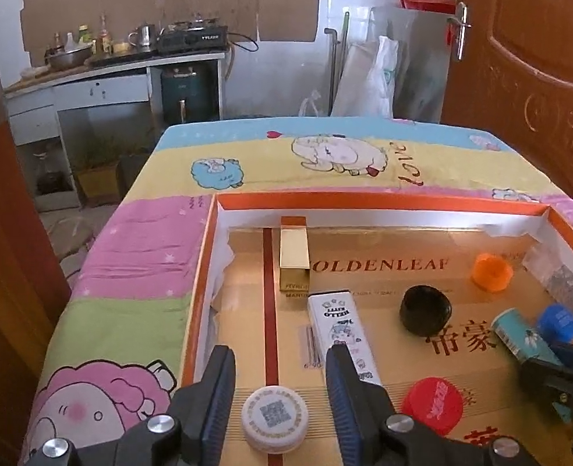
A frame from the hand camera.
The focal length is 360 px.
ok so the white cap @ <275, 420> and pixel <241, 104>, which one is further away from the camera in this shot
pixel <241, 104>

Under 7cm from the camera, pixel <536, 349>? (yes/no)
no

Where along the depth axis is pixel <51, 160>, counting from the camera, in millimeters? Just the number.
1627

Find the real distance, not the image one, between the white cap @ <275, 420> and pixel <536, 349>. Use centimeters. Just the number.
15.2

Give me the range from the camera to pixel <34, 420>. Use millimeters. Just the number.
132

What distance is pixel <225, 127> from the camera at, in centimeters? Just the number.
48.2

